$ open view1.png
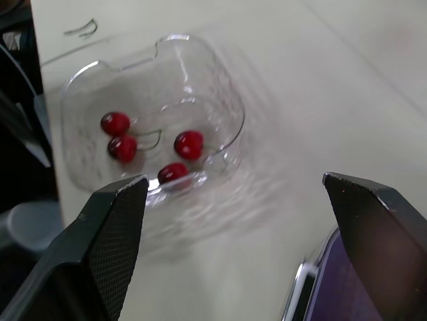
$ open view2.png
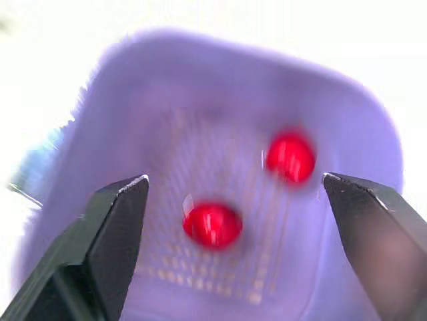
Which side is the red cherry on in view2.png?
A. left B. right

B

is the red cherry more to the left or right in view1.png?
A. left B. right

A

